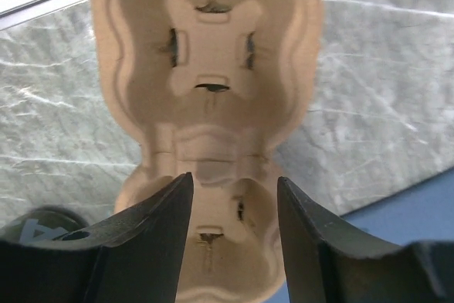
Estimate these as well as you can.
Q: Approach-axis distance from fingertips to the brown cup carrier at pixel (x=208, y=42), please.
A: About 0.064 meters, forward only.
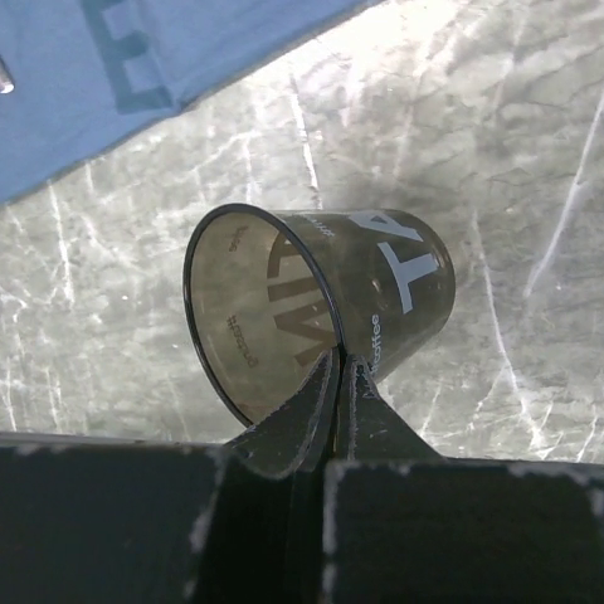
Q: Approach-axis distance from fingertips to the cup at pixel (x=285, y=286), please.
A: About 0.056 meters, forward only.
